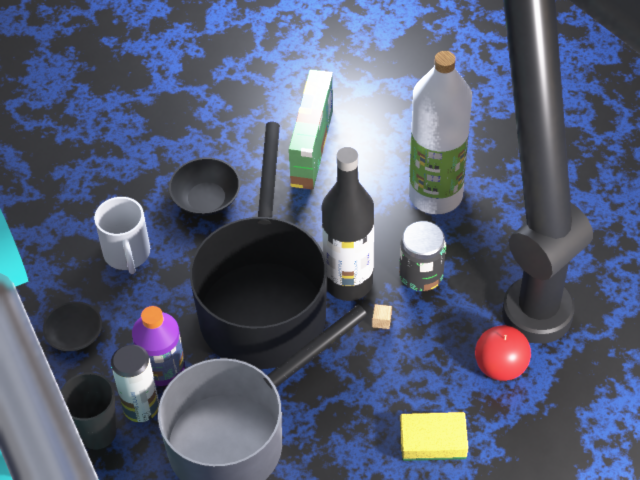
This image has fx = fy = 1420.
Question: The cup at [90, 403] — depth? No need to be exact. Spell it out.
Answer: two hundred four centimetres

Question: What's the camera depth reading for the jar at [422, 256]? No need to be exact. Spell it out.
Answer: two hundred eleven centimetres

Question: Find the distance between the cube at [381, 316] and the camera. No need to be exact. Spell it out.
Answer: two hundred thirteen centimetres

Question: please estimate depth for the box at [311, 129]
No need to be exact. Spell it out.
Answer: two hundred twenty-seven centimetres

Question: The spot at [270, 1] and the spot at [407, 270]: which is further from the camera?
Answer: the spot at [270, 1]

